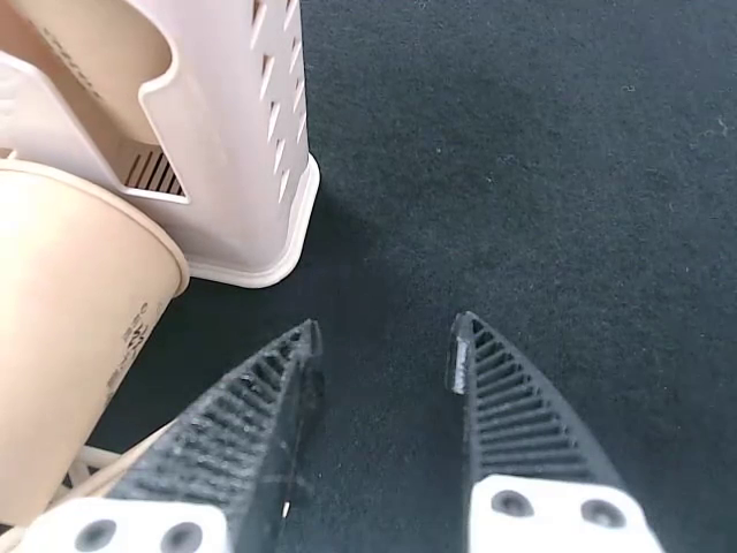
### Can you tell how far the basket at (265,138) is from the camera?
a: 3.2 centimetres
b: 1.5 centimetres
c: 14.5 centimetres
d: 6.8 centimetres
c

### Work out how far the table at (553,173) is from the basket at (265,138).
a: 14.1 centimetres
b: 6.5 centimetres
a

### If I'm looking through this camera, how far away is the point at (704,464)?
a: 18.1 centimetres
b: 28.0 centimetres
a

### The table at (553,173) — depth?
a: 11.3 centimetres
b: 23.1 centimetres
b

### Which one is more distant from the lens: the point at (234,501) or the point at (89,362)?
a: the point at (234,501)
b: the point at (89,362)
b

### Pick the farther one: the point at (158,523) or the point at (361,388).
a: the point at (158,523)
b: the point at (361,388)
b

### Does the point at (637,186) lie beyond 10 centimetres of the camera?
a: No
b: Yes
b

